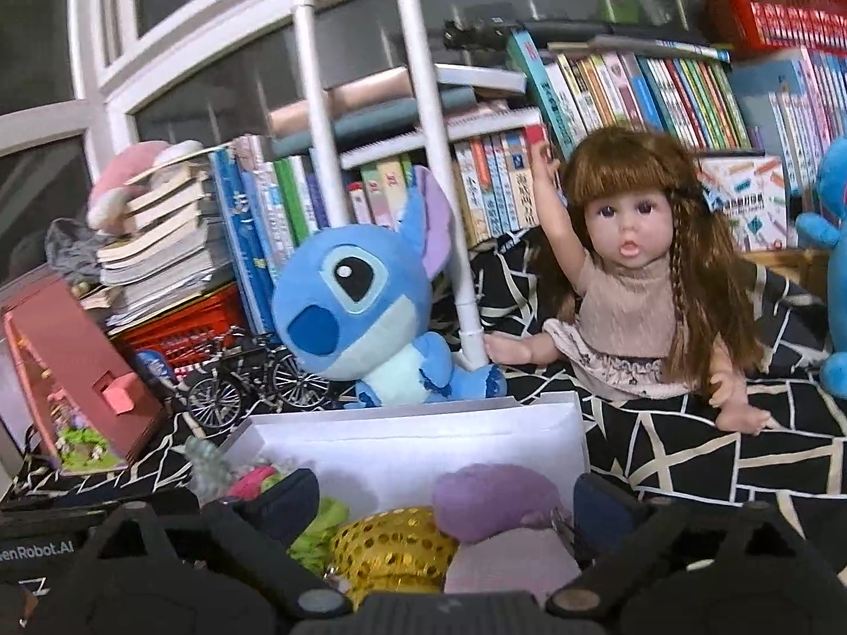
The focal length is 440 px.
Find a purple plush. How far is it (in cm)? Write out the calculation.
Pixel: (479, 503)
Edge pixels: (434, 512), (554, 484)
Size in the image = √((554 − 434)² + (512 − 484)²) = 123 px
True size ≈ 6.8 cm
Distance from the camera = focal length × true size ÷ size in the image = 440 × 6.8 ÷ 123 = 24.3 cm
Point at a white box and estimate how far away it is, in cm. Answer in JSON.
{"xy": [378, 460], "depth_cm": 33.4}
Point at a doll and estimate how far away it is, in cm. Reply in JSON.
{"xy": [666, 324], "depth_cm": 31.5}
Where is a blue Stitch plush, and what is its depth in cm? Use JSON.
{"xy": [352, 301], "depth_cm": 31.5}
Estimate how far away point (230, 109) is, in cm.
63.2
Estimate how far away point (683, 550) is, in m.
0.08
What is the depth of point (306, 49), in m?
0.33
